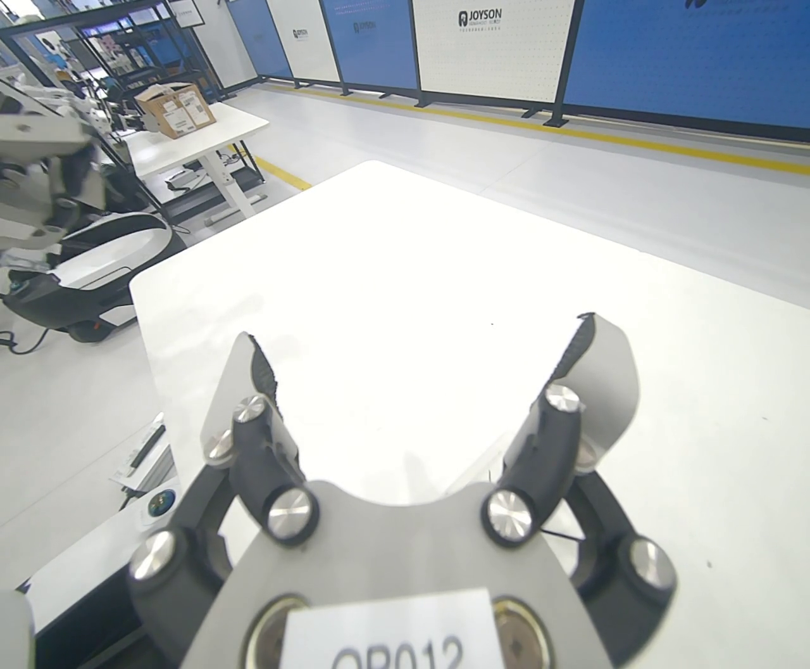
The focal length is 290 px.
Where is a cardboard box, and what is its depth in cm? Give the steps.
Position in the image: (178, 105)
Opposite edges: (155, 119), (201, 94)
Size in the image = √((201 - 155)² + (119 - 94)²) = 52 px
True size ≈ 24.0 cm
Distance = focal length · true size / size in the image = 290 · 24.0 / 52 = 133.8 cm
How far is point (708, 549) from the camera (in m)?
0.20
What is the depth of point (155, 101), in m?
1.25
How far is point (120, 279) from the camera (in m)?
1.38
